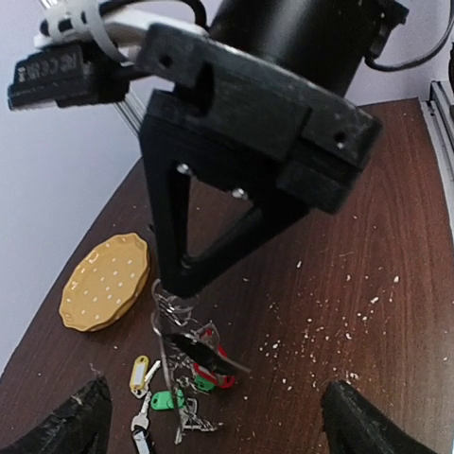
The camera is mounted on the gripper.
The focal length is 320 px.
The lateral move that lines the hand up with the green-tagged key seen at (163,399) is 60 mm to the left.
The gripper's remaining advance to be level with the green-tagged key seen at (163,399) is 151 mm.
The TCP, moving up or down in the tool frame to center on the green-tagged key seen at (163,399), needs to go 214 mm down.
